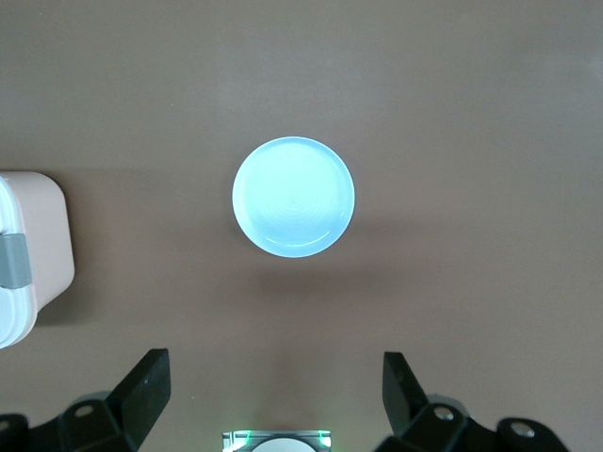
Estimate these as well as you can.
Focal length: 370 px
[request] Determine the physical width of the light blue plate at column 294, row 187. Answer in inches.
[reply] 7.2 in
[request] At what distance from the camera does the light blue plate at column 294, row 187 appear (inches)?
[reply] 22.2 in
